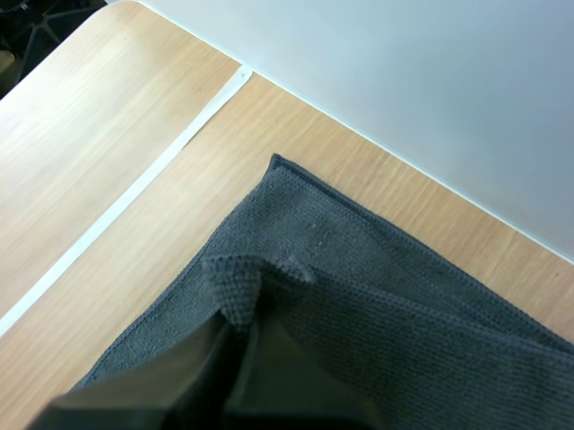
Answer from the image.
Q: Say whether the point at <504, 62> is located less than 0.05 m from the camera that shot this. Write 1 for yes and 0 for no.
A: 0
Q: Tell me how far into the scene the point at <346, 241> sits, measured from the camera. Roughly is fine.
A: 0.19 m
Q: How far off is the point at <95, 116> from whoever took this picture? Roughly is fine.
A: 0.29 m
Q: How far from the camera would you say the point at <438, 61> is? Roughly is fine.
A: 0.11 m
